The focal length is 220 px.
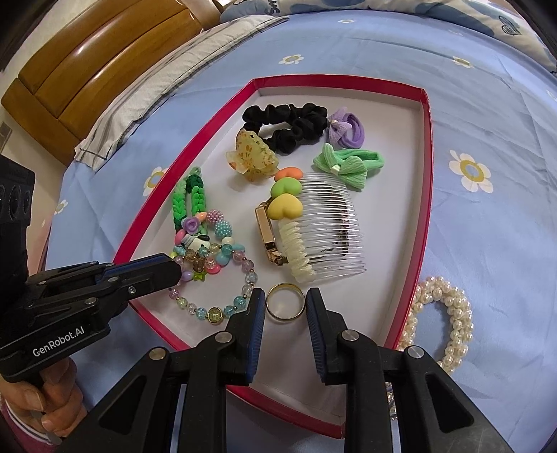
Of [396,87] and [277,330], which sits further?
[396,87]

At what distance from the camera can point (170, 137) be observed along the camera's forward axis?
0.288 metres

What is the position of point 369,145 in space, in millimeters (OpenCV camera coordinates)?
(78, -71, 170)

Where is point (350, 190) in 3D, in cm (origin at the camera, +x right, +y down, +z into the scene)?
(5.2, -2.7, 15.3)

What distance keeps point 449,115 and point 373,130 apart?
0.336 ft

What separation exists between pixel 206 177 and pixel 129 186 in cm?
14.7

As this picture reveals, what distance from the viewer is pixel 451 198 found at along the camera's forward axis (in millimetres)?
127

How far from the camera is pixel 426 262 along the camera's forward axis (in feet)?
0.374

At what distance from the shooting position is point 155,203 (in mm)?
182

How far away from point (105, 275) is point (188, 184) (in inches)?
4.45

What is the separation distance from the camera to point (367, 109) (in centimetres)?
19.3

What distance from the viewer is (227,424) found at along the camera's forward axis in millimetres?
96

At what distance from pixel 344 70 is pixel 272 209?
0.872 ft

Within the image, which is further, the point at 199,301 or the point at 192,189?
the point at 192,189

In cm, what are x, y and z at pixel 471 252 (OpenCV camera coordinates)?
(12.9, 1.5, 10.5)

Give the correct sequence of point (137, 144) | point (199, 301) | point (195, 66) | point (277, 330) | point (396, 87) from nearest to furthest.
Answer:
1. point (277, 330)
2. point (199, 301)
3. point (396, 87)
4. point (137, 144)
5. point (195, 66)

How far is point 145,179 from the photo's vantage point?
0.246 meters

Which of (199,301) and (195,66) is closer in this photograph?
(199,301)

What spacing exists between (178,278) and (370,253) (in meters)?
0.127

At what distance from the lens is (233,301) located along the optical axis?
0.441ft

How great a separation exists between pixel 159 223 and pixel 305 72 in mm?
287

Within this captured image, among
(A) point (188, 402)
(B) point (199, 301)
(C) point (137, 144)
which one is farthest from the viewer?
(C) point (137, 144)

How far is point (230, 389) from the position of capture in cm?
8.5
